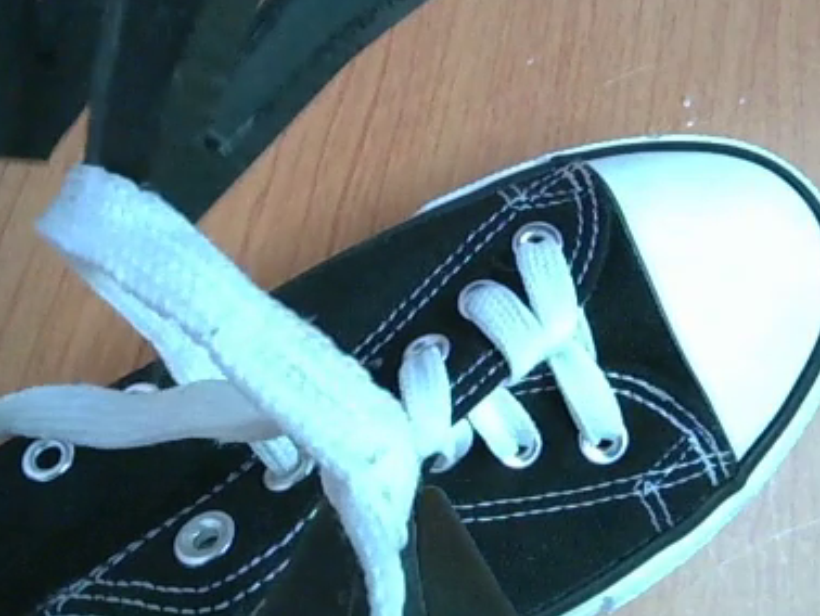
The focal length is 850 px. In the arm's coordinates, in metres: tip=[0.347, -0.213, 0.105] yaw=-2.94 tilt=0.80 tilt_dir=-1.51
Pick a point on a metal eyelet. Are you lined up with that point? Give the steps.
Metal eyelet: pixel (205, 539)
Going straight down, the gripper lands at: (388, 540)
Error right in the image ≈ -0.023 m
Error up in the image ≈ 0.001 m
Image right, in the arm's axes = (cos(yaw), sin(yaw)) = (cos(-2.94), sin(-2.94)) = (-0.980, -0.200)
Image up, in the arm's axes = (-sin(yaw), cos(yaw)) = (0.200, -0.980)
Move = error right × image right + error up × image up = -0.023 × (-0.980, -0.200) + 0.001 × (0.200, -0.980) = (0.023, 0.004) m
New position = tip + move = (0.347, -0.213) + (0.023, 0.004) = (0.370, -0.209) m
Length of the move = √(0.023² + 0.004²) = 0.023 m
Lined up (within 0.02 m)? 0.023 ≥ 0.02, so no
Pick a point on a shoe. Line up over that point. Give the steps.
Shoe: pixel (604, 328)
Going straight down, the gripper lands at: (388, 540)
Error right in the image ≈ 0.051 m
Error up in the image ≈ 0.040 m
Image right, in the arm's axes = (cos(yaw), sin(yaw)) = (cos(-2.94), sin(-2.94)) = (-0.980, -0.200)
Image up, in the arm's axes = (-sin(yaw), cos(yaw)) = (0.200, -0.980)
Move = error right × image right + error up × image up = 0.051 × (-0.980, -0.200) + 0.040 × (0.200, -0.980) = (-0.042, -0.049) m
New position = tip + move = (0.347, -0.213) + (-0.042, -0.049) = (0.305, -0.262) m
Length of the move = √((-0.042)² + (-0.049)²) = 0.065 m
Lined up before the move (within 0.02 m)? 0.065 ≥ 0.02, so no
